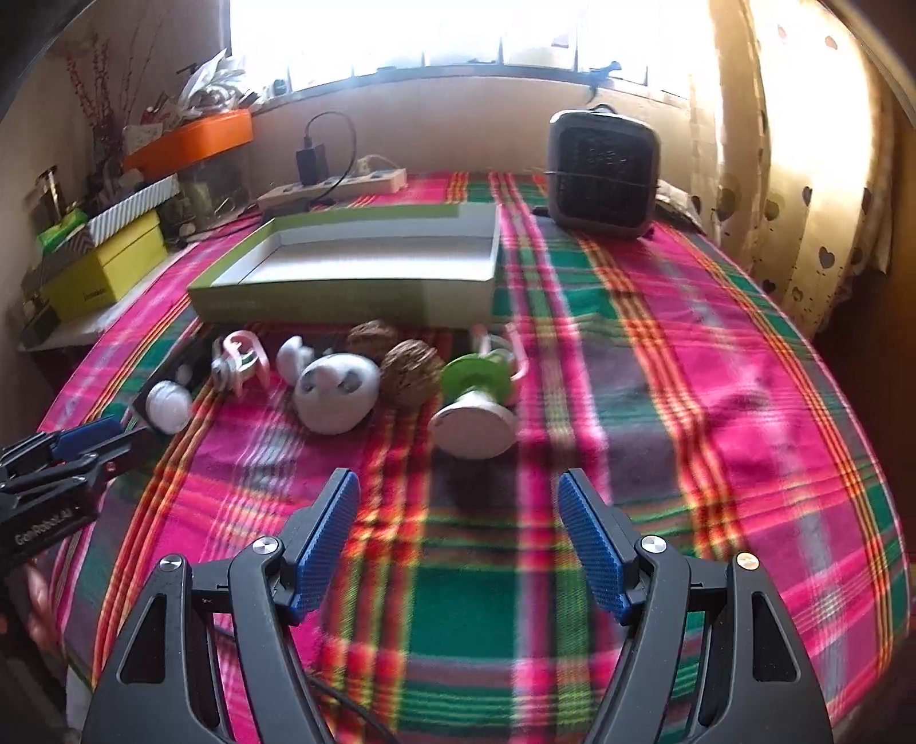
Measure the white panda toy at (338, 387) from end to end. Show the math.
True span ≈ 4.3 cm
Edges: (315, 433), (355, 354)
Span in the image = √((355 - 315)² + (433 - 354)²) = 89 px
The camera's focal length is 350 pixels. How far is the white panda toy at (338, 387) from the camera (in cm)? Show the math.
Distance from the camera = focal length · true span / span in the image = 350 · 4.3 / 89 = 16.9 cm
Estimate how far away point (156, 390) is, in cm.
15.0
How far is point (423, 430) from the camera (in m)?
0.16
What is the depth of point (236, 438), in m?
0.16
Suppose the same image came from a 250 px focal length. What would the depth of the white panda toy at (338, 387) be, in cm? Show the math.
Distance from the camera = focal length · true span / span in the image = 250 · 4.3 / 89 = 12.1 cm
